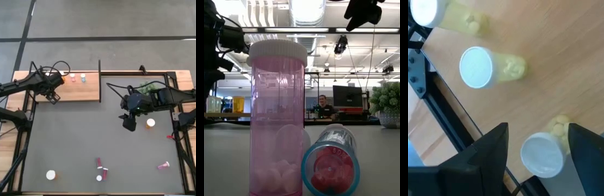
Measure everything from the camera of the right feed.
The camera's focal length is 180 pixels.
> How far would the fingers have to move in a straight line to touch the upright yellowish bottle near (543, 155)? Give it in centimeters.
1.5 cm
